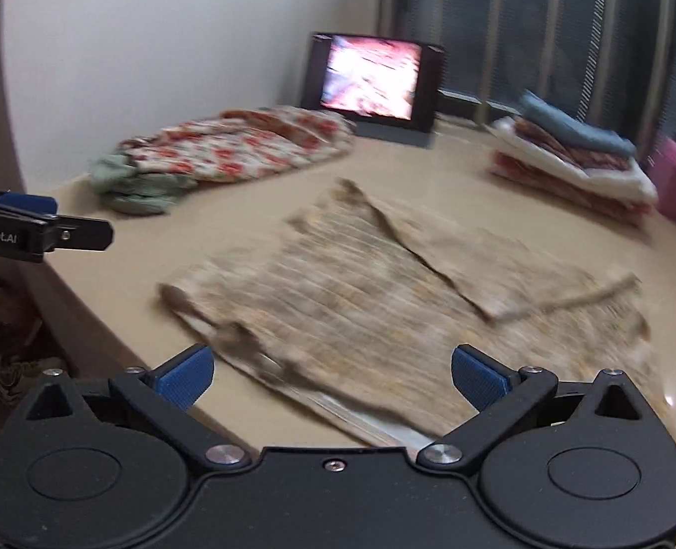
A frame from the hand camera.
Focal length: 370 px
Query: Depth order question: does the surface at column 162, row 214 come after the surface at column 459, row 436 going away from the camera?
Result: yes
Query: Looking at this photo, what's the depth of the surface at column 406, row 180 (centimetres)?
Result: 45.9 cm
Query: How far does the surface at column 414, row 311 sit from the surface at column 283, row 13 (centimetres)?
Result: 69.3 cm
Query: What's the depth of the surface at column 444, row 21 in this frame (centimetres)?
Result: 71.2 cm
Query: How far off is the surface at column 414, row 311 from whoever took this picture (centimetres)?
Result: 25.6 cm
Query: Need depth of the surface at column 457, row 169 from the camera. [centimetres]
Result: 51.6 cm
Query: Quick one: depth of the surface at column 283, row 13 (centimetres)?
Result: 62.2 cm
